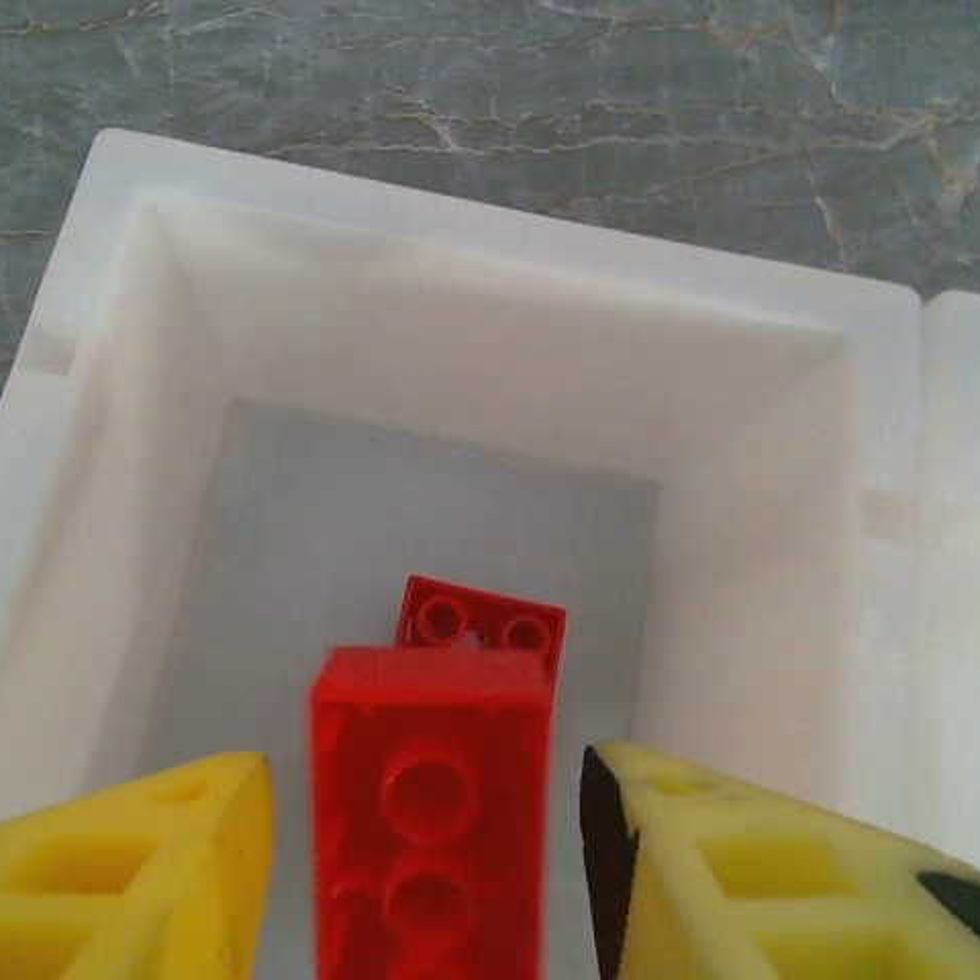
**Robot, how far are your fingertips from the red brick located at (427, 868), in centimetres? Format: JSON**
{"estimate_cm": 0.9}

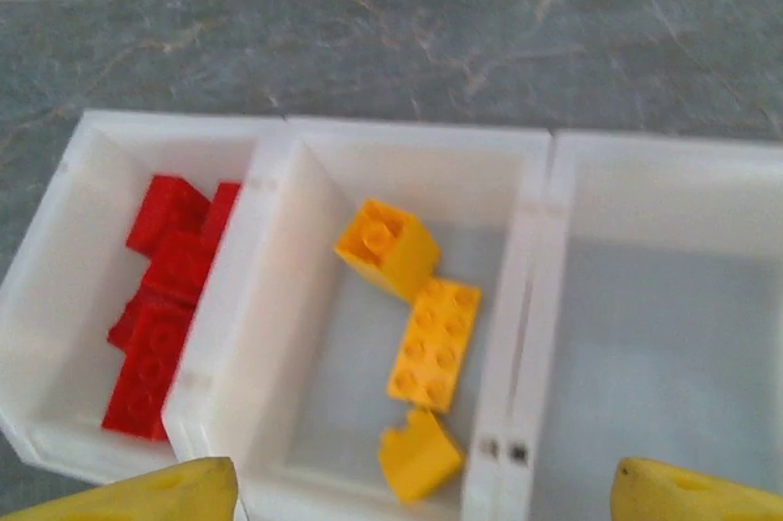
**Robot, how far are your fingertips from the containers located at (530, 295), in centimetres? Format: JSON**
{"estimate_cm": 10.2}

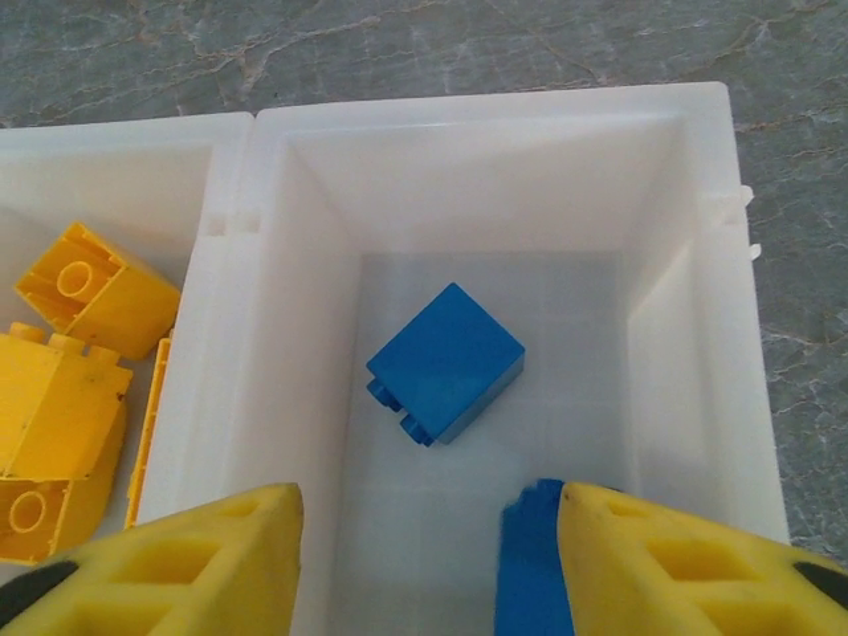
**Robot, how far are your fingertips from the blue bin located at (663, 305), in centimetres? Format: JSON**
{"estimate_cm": 8.6}

